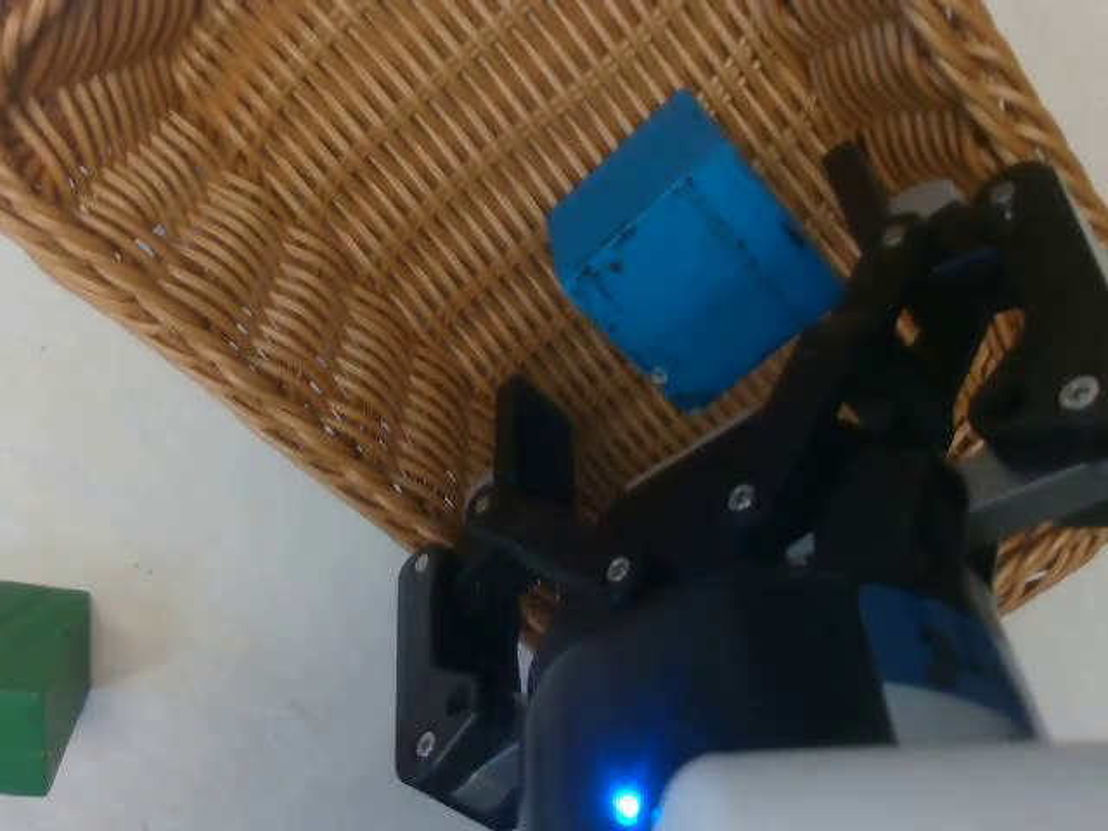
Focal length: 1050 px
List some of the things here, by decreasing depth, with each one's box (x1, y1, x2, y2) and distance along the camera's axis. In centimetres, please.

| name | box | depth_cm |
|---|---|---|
| green block | [0, 582, 90, 796] | 35.0 |
| brown wicker basket | [0, 0, 1108, 545] | 28.5 |
| blue cube | [549, 92, 843, 409] | 24.1 |

